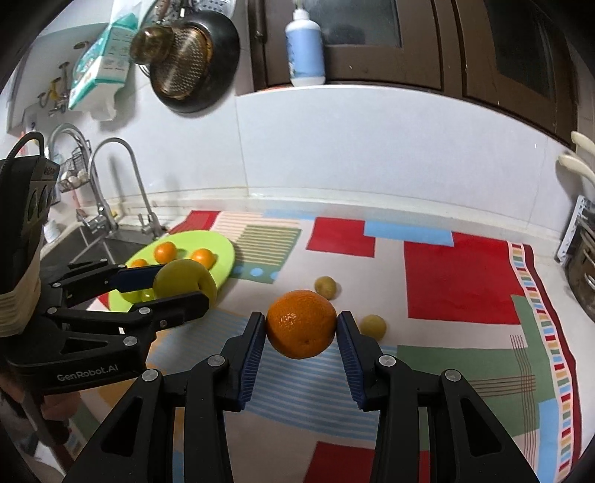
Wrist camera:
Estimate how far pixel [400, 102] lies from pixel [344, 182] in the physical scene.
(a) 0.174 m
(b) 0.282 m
(a) 0.174 m

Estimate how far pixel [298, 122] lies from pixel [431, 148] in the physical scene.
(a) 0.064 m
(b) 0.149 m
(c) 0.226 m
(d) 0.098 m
(c) 0.226 m

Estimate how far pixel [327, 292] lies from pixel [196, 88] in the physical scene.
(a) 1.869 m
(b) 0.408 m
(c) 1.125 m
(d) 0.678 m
(b) 0.408 m

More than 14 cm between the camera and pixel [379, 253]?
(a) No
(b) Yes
(b) Yes

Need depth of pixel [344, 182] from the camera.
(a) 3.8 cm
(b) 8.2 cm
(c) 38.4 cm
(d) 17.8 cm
(c) 38.4 cm

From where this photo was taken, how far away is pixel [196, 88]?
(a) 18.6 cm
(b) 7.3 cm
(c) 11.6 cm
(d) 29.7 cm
(d) 29.7 cm

